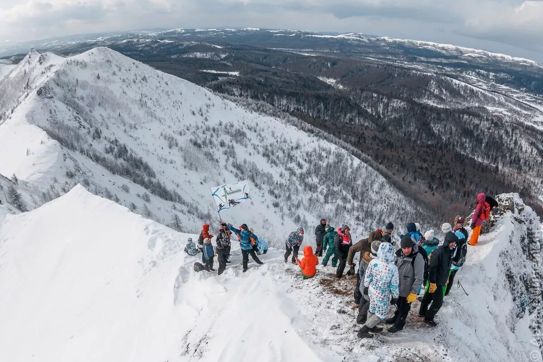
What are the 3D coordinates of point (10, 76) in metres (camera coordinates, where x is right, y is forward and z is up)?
(-60.48, 64.19, 24.18)

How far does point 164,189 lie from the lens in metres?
32.9

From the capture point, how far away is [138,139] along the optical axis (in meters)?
42.1

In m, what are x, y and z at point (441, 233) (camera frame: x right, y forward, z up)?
(27.66, 45.06, -8.51)

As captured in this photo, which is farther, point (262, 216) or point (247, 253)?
point (262, 216)

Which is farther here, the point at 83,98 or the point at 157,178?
the point at 83,98

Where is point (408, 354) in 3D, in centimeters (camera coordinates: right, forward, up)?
(274, 553, -347)

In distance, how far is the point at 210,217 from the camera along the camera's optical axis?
105 feet

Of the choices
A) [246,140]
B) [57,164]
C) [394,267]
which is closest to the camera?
[394,267]

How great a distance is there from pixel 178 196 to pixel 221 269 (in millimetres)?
25429

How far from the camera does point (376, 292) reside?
5.41 m

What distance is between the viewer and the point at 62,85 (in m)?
42.7

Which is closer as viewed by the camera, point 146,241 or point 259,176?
point 146,241

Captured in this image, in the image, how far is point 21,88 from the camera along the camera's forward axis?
181 ft

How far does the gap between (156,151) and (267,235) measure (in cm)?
2187

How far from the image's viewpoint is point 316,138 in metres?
62.2

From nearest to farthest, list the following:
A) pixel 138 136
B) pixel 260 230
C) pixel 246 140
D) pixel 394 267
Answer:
pixel 394 267, pixel 260 230, pixel 138 136, pixel 246 140

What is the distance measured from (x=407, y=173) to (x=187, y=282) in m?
78.3

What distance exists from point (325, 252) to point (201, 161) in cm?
3306

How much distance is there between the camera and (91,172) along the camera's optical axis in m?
27.2

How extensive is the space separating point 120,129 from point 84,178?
19622 millimetres

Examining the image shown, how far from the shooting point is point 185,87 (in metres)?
57.9

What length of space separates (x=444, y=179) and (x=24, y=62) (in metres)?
111
